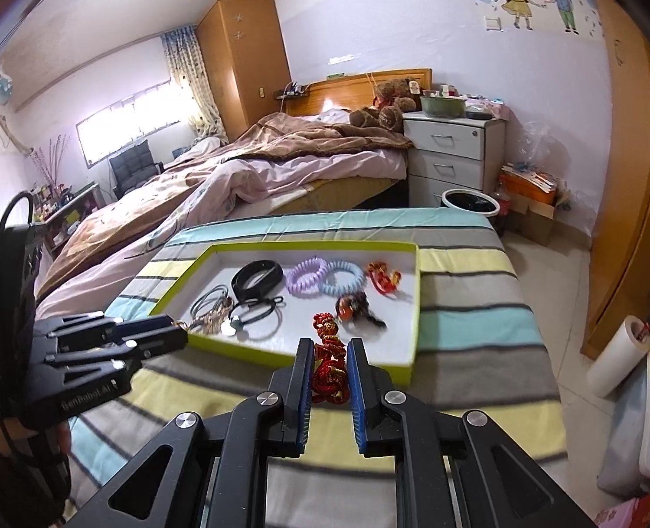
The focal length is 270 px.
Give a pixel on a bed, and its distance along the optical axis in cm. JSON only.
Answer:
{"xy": [264, 175], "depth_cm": 89.2}

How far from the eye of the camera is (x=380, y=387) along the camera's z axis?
84 millimetres

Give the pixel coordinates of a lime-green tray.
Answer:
[408, 358]

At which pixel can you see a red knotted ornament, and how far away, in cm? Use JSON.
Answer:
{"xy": [328, 362], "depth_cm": 11.8}

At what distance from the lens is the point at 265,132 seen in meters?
1.858

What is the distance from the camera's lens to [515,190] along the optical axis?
1002 mm

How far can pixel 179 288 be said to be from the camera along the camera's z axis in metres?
0.304

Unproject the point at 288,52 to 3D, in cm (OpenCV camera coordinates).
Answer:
(-35.0, -203.4, 193.9)

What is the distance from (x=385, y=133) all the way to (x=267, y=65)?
5.456ft

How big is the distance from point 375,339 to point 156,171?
8.905ft

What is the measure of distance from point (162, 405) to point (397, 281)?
26.3cm

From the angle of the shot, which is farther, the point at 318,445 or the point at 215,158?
the point at 215,158

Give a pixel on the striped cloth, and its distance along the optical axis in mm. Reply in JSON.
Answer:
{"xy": [459, 336], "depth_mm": 204}

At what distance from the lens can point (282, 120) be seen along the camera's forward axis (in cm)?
189.7

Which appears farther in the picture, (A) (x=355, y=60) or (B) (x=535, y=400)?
(A) (x=355, y=60)

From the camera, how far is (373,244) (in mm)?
290

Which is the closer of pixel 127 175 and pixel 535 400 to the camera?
pixel 535 400

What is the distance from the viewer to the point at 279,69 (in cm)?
200.3

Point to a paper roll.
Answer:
(615,358)

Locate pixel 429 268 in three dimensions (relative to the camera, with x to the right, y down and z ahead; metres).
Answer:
(0.116, 0.005, 0.283)

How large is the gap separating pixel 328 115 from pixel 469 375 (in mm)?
1882

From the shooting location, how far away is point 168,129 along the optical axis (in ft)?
7.364
